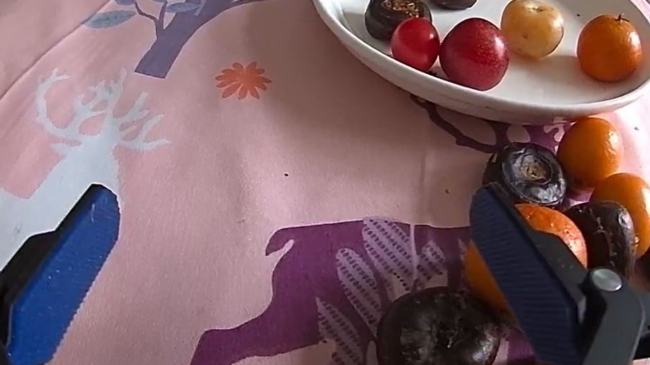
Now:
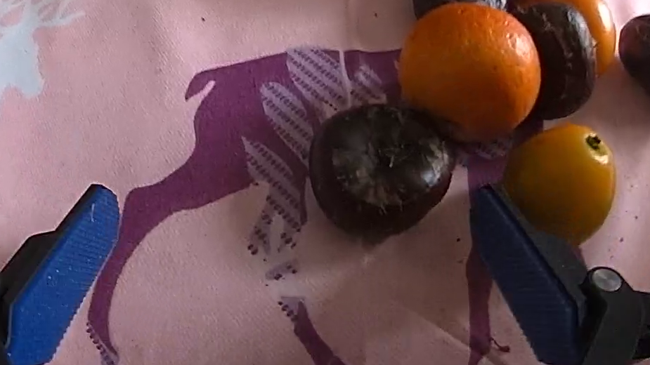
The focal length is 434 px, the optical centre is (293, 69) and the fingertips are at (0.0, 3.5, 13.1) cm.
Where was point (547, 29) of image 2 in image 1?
[598, 232]
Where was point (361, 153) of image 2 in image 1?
[425, 333]
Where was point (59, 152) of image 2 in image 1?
[136, 279]
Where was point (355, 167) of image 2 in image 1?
[419, 345]
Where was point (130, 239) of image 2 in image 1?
out of view
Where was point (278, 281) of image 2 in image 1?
out of view
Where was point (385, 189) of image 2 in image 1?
out of view
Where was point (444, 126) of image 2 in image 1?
[499, 314]
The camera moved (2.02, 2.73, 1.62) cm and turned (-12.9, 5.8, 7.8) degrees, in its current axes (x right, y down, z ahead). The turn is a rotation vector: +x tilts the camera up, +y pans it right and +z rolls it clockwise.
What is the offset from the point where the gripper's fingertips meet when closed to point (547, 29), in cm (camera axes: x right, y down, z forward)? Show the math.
In image 1: (598, 232)
Lens distortion: too large to triangulate
Depth ≈ 12.1 cm
Right of the camera ≈ 8.1 cm
Down from the camera ≈ -1.3 cm
From the fingertips = (right, down, depth) - fingertips = (8.1, -1.3, 12.1) - (0.0, 3.5, 13.1) = (8.1, -4.8, -1.0) cm
Between the fingers? no
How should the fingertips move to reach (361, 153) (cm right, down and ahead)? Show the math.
In image 1: (425, 333)
Lens distortion: too large to triangulate
Depth ≈ 11.8 cm
Right of the camera = (x - centre x) × depth / focal length = (361 - 293) × 11.8 / 434 = 1.8 cm
Down from the camera = (y - centre y) × depth / focal length = (153 - 69) × 11.8 / 434 = 2.3 cm
From the fingertips = (right, down, depth) - fingertips = (1.8, 2.3, 11.8) - (0.0, 3.5, 13.1) = (1.8, -1.2, -1.3) cm
Between the fingers? maybe
